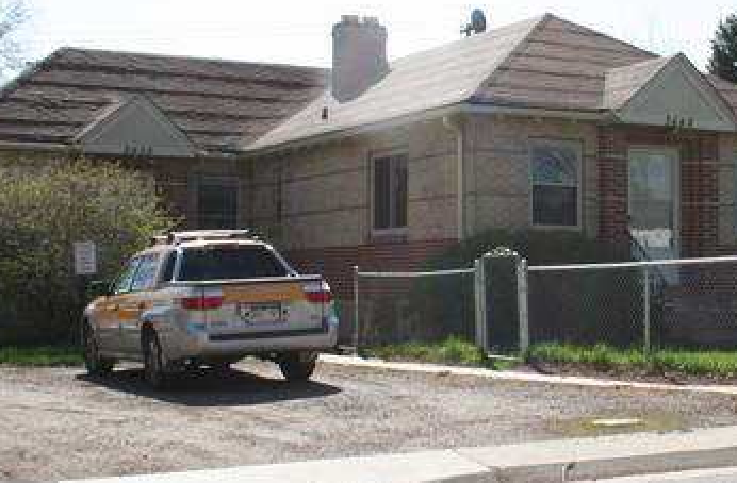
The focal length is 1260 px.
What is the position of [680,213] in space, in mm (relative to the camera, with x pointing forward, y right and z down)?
(21135, 5310, -467)

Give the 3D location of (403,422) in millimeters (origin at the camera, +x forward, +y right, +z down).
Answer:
(11096, 311, 1584)

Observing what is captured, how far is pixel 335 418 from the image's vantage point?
11.5 m

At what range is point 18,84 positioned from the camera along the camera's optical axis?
25930 mm

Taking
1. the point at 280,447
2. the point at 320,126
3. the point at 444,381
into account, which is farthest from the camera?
the point at 320,126

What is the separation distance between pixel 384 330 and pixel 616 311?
3909 mm

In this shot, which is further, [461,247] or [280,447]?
[461,247]

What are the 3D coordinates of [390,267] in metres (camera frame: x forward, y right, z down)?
(21.63, 0.39, 0.44)

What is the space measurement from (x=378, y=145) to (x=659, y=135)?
4888mm

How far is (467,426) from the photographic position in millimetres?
10715

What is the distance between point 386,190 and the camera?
22.4m

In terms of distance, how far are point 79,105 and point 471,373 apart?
1348 centimetres

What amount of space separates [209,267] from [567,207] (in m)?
7.83

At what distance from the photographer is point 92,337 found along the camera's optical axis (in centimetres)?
1640

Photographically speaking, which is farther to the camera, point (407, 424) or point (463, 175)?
point (463, 175)

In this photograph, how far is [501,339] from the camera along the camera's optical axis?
1780cm

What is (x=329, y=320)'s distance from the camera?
14.3 meters

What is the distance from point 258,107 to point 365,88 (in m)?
3.35

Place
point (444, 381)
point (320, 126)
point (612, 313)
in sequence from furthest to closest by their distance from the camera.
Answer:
point (320, 126) → point (612, 313) → point (444, 381)

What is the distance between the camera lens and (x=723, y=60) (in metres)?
38.4

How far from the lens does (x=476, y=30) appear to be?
93.1 ft

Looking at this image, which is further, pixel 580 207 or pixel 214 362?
pixel 580 207

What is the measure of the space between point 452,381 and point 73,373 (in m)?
5.57
